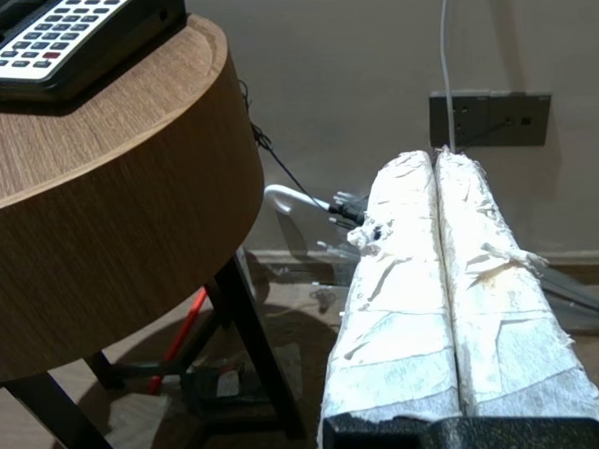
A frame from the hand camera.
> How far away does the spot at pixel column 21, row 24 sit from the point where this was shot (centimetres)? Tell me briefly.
The spot at pixel column 21, row 24 sits 52 cm from the camera.
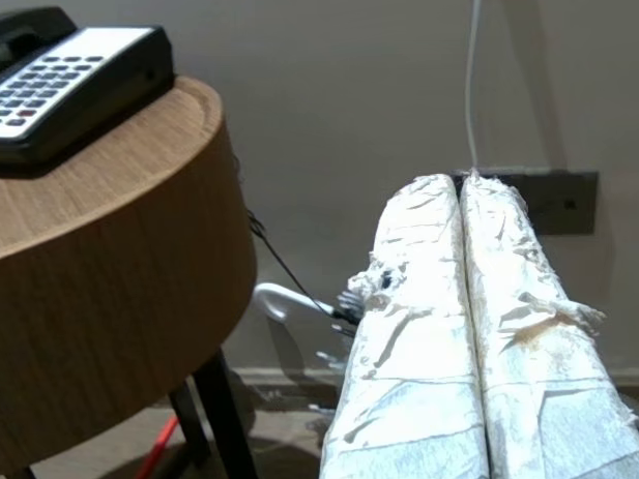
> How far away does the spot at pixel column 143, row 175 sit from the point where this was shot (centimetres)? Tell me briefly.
The spot at pixel column 143, row 175 sits 50 cm from the camera.
